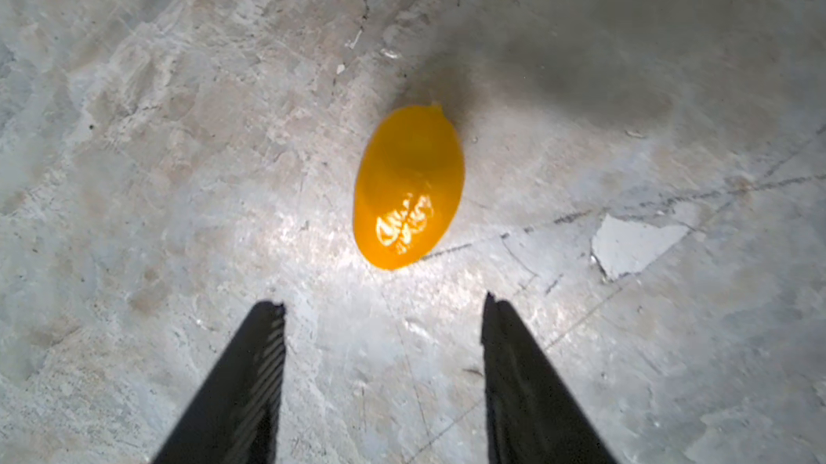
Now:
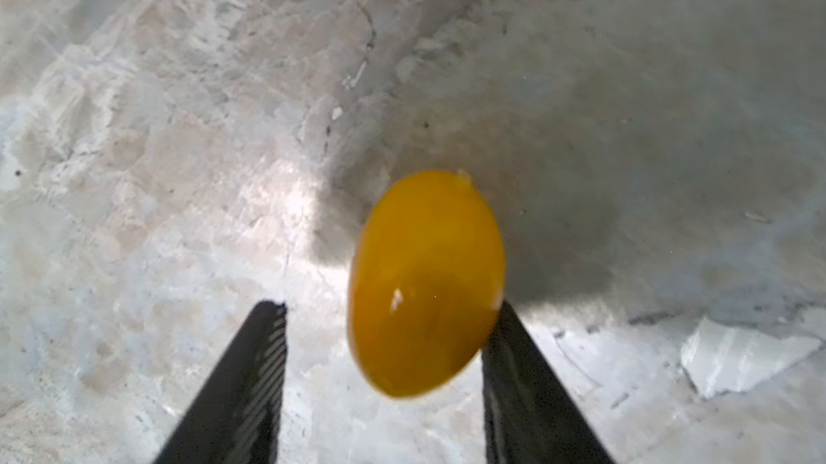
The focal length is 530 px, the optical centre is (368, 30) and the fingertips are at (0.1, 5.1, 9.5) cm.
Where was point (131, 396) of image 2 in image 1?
[171, 314]
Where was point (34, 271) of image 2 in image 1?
[97, 209]
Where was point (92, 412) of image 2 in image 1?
[137, 332]
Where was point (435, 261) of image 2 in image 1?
[414, 178]
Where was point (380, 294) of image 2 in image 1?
[373, 207]
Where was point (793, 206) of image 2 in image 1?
[659, 125]
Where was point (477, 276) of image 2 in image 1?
[445, 188]
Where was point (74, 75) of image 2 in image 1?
[143, 46]
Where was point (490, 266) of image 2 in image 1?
[455, 180]
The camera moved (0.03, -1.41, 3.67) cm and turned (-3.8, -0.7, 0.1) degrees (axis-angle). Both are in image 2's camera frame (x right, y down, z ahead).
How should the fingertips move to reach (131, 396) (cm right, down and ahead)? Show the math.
In image 1: (171, 314)
Lens distortion: small
Corrected for the turn = (171, 314) rotated by (3.8, 0.7, -0.1) degrees = (185, 269)
Disparity in y = 269 - 396 = -127 px
Pixels from centre = 269 - 30 = 239 px
Depth = (focal length × move down - pixels from centre × move ahead) / disparity = (530 × (-1.41) - 239 × 3.67) / (-127) = (-747.3 - 877.13) / (-127) = -1624.43 / (-127) = 12.8 cm
Right of the camera ≈ -5.8 cm
Down from the camera ≈ 8.3 cm
Offset = (right, down, depth) - fingertips = (-5.8, 8.3, 12.8) - (0.1, 5.1, 9.5) = (-5.9, 3.2, 3.3) cm
Between the fingers? no
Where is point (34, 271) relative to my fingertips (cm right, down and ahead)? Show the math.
In image 1: (97, 209)
Lens distortion: small
Corrected for the turn = (97, 209) rotated by (3.8, 0.7, -0.1) degrees = (111, 170)
Disparity in y = 170 - 271 = -101 px
Pixels from centre = 170 - 30 = 140 px
Depth = (focal length × move down - pixels from centre × move ahead) / disparity = (530 × (-1.41) - 140 × 3.67) / (-101) = (-747.3 - 513.8) / (-101) = -1261.1 / (-101) = 12.5 cm
Right of the camera ≈ -7.9 cm
Down from the camera ≈ 5.3 cm
Offset = (right, down, depth) - fingertips = (-7.9, 5.3, 12.5) - (0.1, 5.1, 9.5) = (-8.0, 0.2, 3.0) cm
Between the fingers? no
